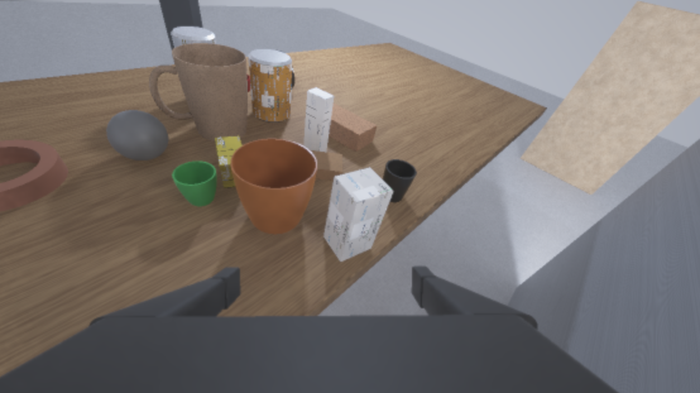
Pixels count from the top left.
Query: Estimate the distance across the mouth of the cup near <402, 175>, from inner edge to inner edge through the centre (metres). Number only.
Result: 0.041
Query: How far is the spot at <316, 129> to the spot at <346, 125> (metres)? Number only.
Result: 0.076
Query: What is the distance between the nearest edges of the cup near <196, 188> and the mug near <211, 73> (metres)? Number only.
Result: 0.108
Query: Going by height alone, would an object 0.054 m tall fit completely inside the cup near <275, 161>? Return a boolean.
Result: True
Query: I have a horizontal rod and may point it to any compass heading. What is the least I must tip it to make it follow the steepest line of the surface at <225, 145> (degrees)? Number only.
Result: 0
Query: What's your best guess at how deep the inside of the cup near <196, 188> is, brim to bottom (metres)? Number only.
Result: 0.040
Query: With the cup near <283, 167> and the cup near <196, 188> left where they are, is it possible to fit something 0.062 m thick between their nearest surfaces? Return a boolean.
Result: False
